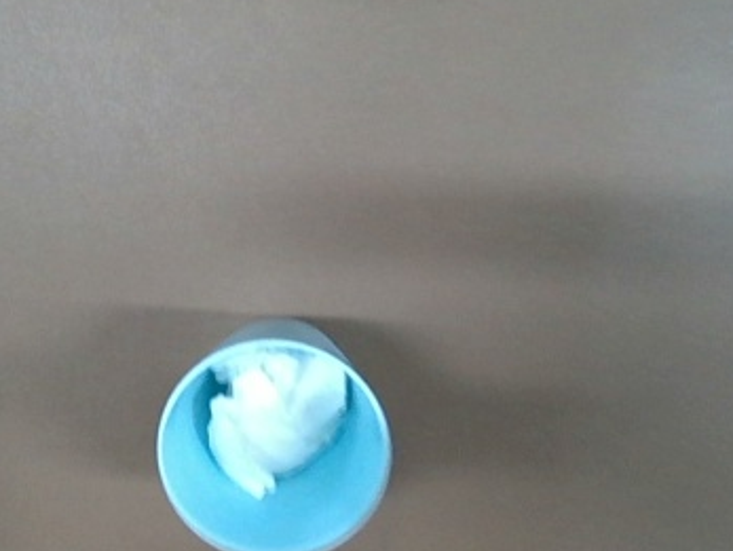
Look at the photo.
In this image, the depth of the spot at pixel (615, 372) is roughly 35.7 centimetres.
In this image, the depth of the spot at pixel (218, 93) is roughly 32.6 centimetres.
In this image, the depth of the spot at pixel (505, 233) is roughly 34.4 centimetres.
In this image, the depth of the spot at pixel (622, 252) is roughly 34.9 centimetres.
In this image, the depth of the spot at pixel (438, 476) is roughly 35.9 centimetres.
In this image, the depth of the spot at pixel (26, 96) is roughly 31.9 centimetres.
